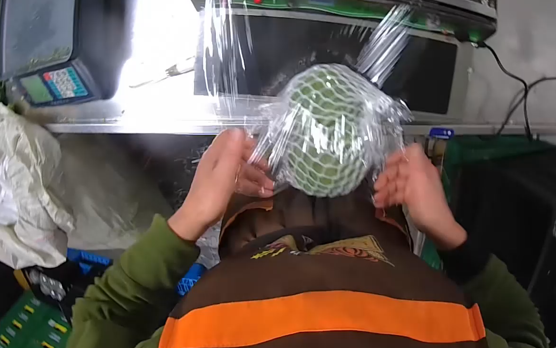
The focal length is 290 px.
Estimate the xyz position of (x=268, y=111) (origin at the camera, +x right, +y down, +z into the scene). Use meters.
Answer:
(-0.013, -0.085, 0.393)

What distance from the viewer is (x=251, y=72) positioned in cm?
59.3

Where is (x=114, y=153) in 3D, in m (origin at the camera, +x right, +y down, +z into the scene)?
(-0.586, -0.051, 0.922)

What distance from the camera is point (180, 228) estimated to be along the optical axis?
33.0 centimetres

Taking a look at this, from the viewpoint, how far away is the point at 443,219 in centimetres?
31.8

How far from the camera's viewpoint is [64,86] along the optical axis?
51.6 cm

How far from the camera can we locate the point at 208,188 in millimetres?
326

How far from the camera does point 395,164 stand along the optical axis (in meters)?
0.389

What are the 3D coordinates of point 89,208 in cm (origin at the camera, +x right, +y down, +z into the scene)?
(-54.4, 12.0, 70.8)

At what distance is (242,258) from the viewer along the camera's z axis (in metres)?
0.257

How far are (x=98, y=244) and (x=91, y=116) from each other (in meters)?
0.439

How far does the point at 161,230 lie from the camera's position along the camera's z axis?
1.061 feet

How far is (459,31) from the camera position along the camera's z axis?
371 mm

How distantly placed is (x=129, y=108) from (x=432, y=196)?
0.607m
